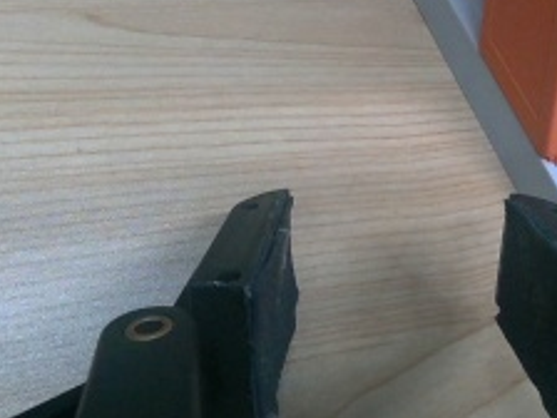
Query: Judging from the image, how far is the spot at pixel (247, 21) from the spot at pixel (98, 197) in centimeters? Answer in a sentence.
Result: That's roughly 7cm.
Query: Judging from the image, how far is the spot at pixel (63, 282) from the spot at pixel (307, 172) in centimeters? Answer in a sentence.
Result: That's roughly 6cm.
Query: Judging from the image, how far is the spot at pixel (239, 160) from the spot at pixel (364, 222) in centimeters? Answer in a sentence.
Result: That's roughly 3cm.
Query: What's the range from the camera to the spot at pixel (364, 222) in centimeters? Tell me briefly.
Result: Around 12cm.
